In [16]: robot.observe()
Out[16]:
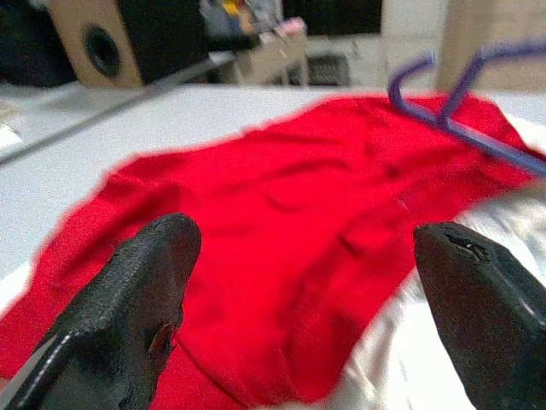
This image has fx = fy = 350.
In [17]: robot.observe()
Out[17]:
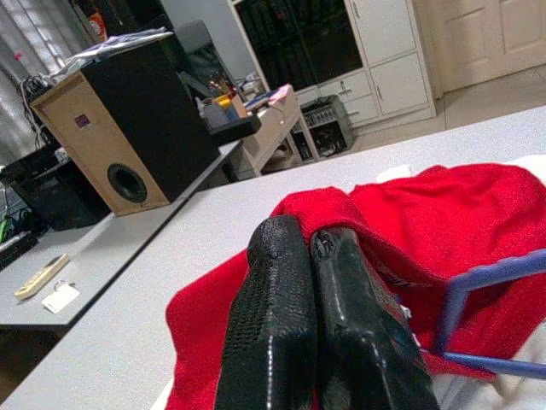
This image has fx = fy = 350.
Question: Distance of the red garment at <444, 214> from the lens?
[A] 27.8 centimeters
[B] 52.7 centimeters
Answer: A

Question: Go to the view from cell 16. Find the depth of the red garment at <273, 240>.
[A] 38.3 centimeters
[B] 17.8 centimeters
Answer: B

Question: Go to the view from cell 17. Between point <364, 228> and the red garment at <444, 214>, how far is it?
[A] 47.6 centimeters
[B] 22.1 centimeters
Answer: B

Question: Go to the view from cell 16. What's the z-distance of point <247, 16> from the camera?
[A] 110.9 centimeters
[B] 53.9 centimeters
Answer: A

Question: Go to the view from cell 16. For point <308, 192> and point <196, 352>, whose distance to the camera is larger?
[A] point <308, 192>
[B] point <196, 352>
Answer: A

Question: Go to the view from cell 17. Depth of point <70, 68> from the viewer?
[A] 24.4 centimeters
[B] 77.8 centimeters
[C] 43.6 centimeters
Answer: B

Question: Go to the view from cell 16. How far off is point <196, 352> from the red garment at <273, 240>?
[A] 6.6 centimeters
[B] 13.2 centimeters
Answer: A

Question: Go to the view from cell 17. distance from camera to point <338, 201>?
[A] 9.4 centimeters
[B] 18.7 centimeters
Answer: A

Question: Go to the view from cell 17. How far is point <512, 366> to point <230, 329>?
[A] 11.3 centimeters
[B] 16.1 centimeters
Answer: B

